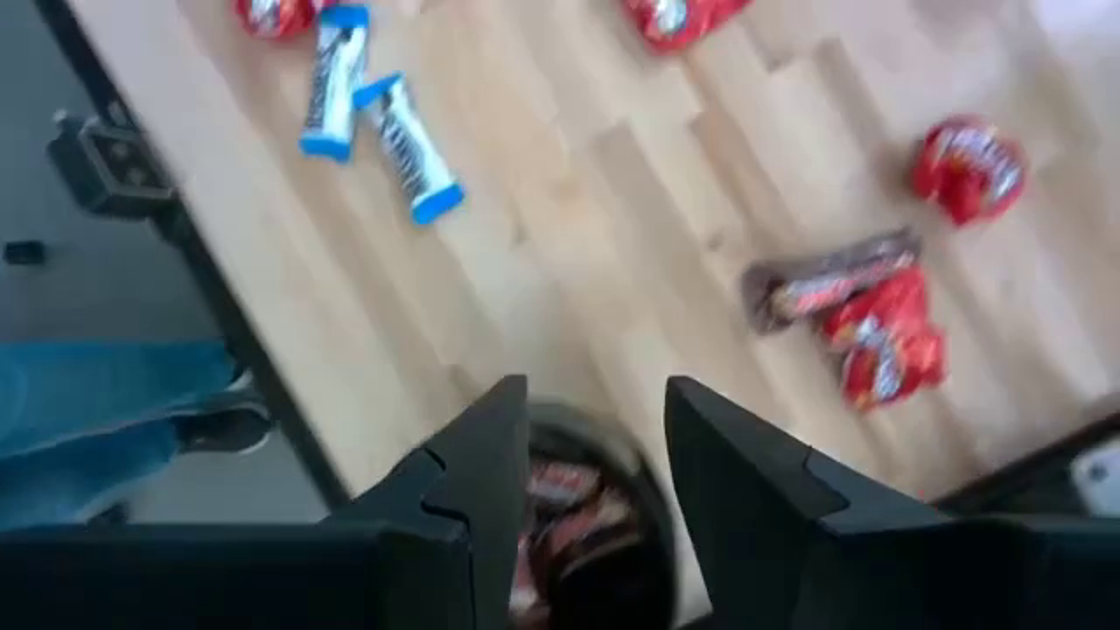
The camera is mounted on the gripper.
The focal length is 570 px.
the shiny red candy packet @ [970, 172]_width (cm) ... 6.2
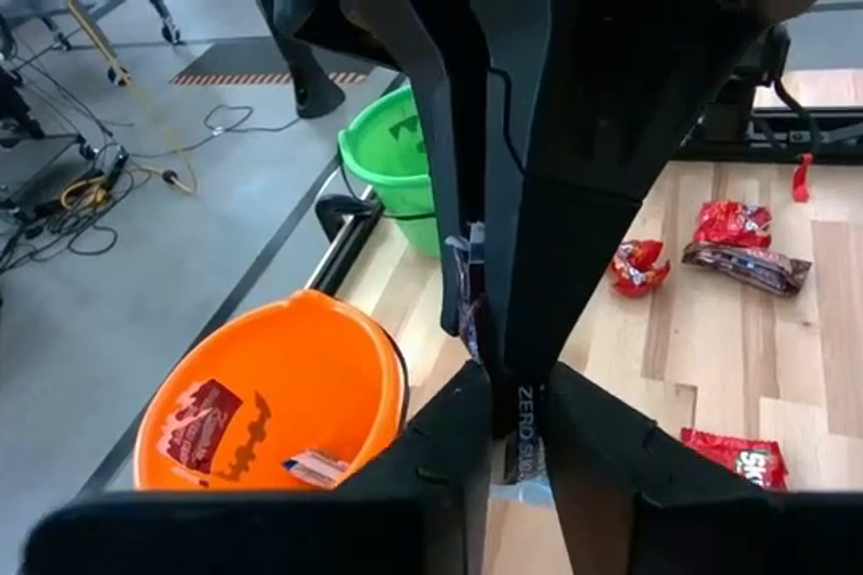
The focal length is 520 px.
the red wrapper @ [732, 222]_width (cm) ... 6.0
